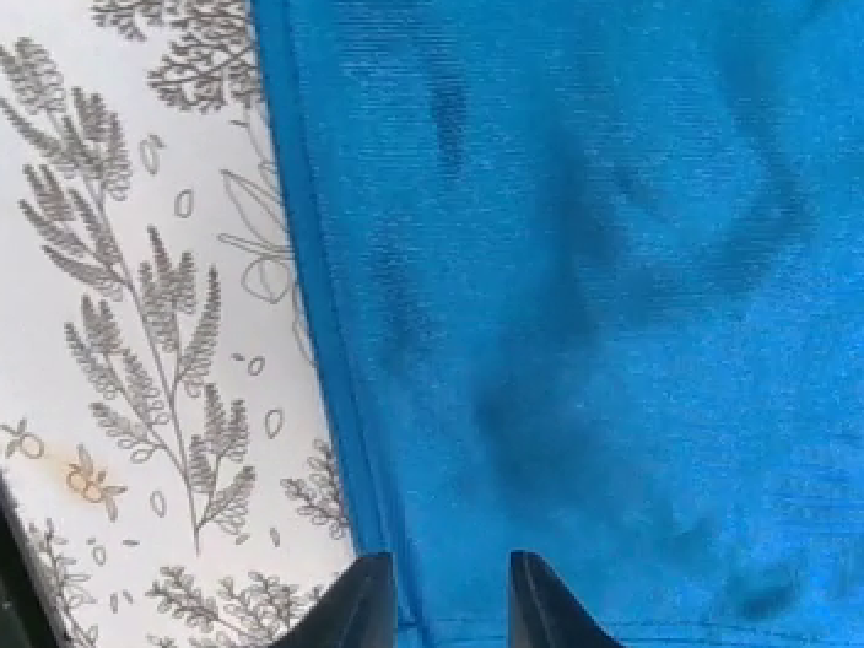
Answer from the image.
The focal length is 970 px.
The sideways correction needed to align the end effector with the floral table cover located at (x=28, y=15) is 2.9 inches to the left.
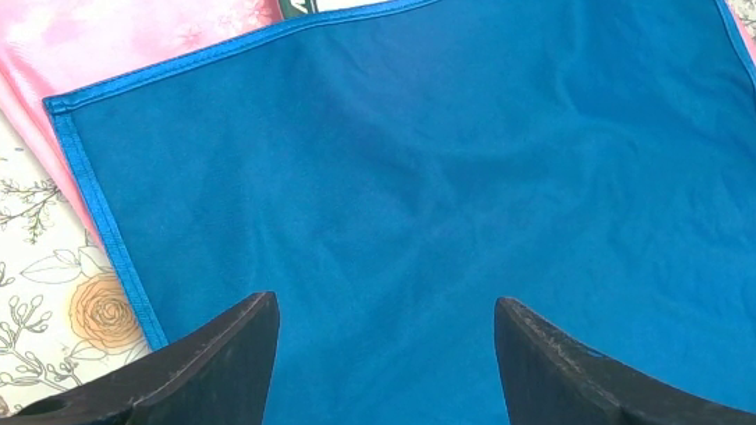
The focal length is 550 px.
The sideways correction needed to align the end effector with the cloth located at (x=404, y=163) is 0.4 inches to the right.
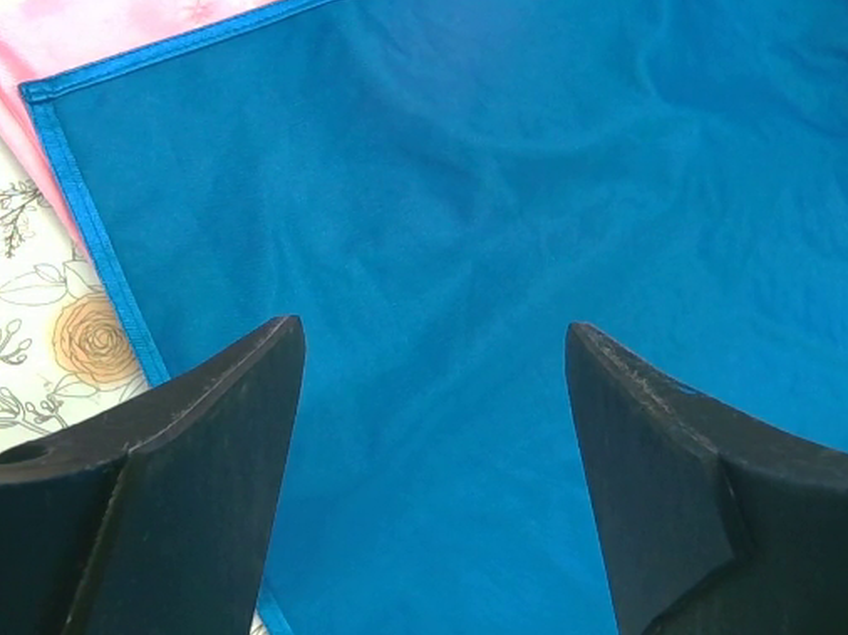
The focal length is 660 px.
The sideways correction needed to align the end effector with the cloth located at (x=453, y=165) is 0.3 inches to the right.
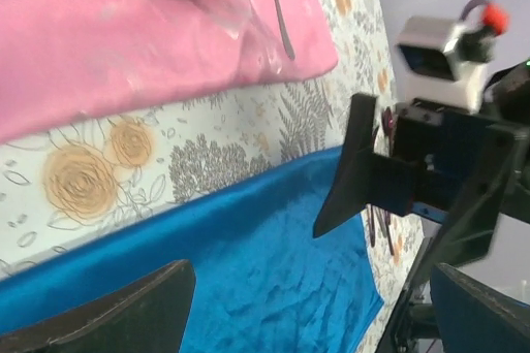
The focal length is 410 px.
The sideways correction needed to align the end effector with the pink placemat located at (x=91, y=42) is 4.6 inches to the left.
